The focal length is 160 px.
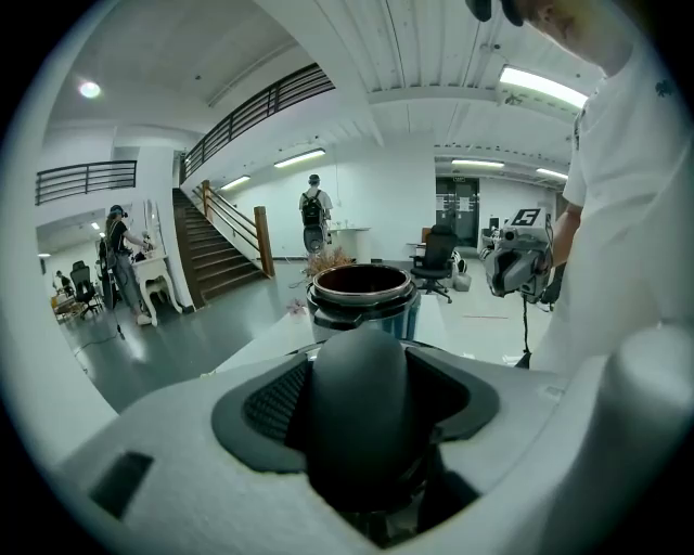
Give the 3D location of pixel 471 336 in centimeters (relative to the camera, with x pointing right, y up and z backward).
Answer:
(126.3, -65.4, -145.9)

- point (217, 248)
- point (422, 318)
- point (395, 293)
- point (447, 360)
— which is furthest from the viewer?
point (217, 248)

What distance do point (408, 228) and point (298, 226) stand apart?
8.332 ft

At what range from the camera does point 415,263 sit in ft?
8.169

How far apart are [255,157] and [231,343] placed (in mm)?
3936

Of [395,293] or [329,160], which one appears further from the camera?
[329,160]

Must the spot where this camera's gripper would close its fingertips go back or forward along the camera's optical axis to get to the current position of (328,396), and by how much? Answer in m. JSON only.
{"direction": "back", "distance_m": 0.029}

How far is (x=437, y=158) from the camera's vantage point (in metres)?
3.234

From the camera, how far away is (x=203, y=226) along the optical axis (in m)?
2.873

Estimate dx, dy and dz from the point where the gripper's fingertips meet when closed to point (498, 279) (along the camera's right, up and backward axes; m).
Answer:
(0.222, 0.047, -0.098)

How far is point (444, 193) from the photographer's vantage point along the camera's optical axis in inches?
185.61

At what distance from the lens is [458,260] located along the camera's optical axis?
3100 mm

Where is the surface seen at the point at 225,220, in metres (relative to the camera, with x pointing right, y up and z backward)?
(-2.793, 1.204, -2.976)

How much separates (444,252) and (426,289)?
25.91 inches

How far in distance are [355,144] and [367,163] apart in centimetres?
49.7

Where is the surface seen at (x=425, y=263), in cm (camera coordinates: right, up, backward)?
(120.6, 18.6, -255.7)

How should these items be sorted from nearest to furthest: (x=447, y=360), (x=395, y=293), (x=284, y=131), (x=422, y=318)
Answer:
1. (x=447, y=360)
2. (x=395, y=293)
3. (x=422, y=318)
4. (x=284, y=131)

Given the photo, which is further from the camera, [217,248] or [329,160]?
[329,160]

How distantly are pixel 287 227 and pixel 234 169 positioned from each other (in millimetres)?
2161

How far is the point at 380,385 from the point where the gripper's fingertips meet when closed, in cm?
3.1

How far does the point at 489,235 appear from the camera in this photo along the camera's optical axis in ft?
12.923

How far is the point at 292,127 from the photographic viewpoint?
84.72 inches

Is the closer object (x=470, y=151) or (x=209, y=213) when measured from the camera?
(x=470, y=151)

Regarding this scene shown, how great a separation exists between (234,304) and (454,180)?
6417mm

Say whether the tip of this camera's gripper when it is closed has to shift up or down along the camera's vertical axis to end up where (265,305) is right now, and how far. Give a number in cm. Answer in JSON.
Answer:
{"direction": "down", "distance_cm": 31.6}

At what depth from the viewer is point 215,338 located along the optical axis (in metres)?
1.213

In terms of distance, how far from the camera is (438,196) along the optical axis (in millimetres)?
4810
